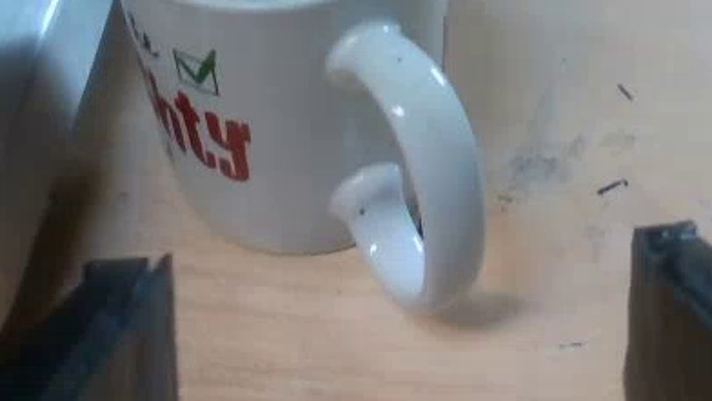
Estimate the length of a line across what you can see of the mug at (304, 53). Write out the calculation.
Real size ≈ 7.6 cm
Opposite edges: (141, 72), (444, 38)
Size in the image = √((444 − 141)² + (72 − 38)²) = 305 px
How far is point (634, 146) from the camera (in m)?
0.33
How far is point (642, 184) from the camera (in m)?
0.32
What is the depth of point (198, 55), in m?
0.25
